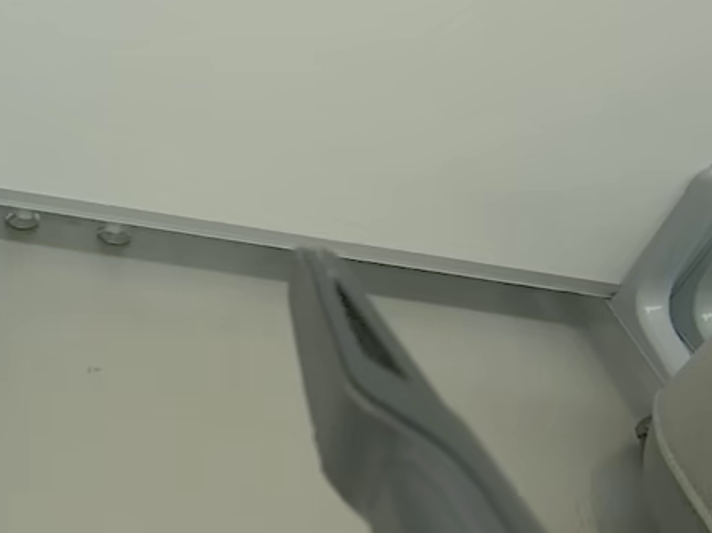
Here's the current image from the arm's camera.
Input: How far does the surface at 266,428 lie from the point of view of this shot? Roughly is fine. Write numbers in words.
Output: Six hundred seventy millimetres.
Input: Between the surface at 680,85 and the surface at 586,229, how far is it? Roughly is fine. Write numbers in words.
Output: One hundred sixty-eight millimetres.
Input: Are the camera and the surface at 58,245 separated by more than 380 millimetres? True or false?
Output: True.
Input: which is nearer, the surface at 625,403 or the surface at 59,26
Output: The surface at 59,26.
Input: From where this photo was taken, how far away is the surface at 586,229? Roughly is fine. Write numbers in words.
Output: Nine hundred twenty-one millimetres.
